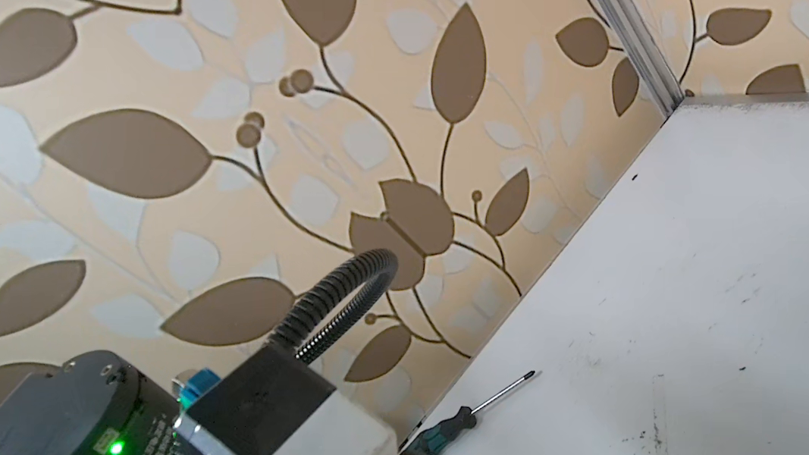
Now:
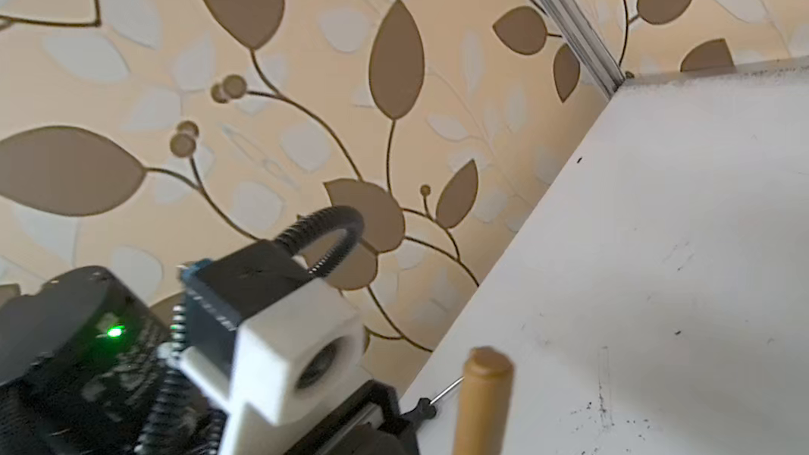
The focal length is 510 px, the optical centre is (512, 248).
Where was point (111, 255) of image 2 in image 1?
[170, 240]
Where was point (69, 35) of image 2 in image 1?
[151, 21]
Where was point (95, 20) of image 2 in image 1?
[176, 8]
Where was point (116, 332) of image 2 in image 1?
moved
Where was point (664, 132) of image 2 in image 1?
[729, 156]
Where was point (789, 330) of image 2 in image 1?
out of view
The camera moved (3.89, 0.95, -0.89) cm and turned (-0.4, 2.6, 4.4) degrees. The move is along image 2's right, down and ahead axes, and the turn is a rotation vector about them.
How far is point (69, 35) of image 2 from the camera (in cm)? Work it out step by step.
In image 1: (151, 21)
Lens distortion: small, but non-square pixels can throw off triangulation
Depth ≈ 55.6 cm
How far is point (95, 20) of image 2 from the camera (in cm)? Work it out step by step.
In image 1: (176, 8)
Lens distortion: small, but non-square pixels can throw off triangulation
Depth ≈ 56.5 cm
